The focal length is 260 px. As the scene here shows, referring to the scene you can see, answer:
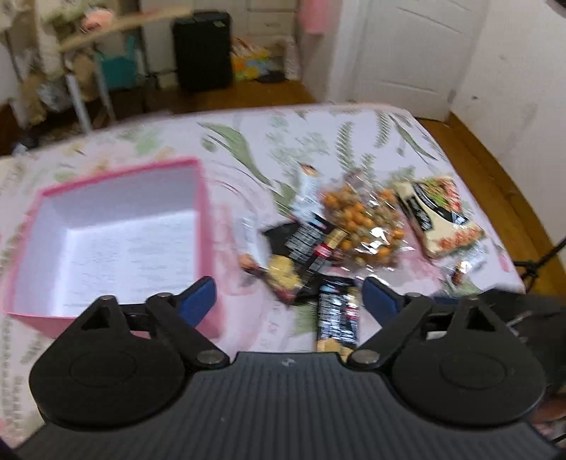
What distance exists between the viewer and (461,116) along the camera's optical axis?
4.828 feet

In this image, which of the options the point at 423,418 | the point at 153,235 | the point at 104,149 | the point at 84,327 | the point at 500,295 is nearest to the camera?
the point at 423,418

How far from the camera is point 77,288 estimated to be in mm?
304

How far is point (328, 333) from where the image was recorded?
0.955 feet

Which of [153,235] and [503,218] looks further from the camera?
[503,218]

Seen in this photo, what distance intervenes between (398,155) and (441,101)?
145.0cm

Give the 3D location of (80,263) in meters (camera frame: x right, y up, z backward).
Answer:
(-0.333, -0.073, -0.331)

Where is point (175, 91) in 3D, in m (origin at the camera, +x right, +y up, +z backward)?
(-0.735, 0.853, -1.520)

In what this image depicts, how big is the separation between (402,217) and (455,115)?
1675 mm

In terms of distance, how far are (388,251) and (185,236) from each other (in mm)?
294

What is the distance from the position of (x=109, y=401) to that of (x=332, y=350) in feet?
0.933

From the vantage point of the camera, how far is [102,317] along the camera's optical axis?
0.074m

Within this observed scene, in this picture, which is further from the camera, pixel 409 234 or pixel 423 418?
pixel 409 234

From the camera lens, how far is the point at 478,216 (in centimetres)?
45.6

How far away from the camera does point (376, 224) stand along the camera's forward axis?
1.175ft

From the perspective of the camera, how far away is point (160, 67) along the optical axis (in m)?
1.408

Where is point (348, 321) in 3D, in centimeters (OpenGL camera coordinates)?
(7.9, -12.8, -30.5)

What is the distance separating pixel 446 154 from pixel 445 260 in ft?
4.426

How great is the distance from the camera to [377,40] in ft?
3.712

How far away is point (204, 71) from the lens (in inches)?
55.82

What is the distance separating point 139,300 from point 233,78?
65.85 inches

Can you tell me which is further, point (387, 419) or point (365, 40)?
point (365, 40)

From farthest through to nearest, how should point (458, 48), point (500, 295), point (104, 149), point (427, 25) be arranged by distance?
point (458, 48), point (427, 25), point (104, 149), point (500, 295)
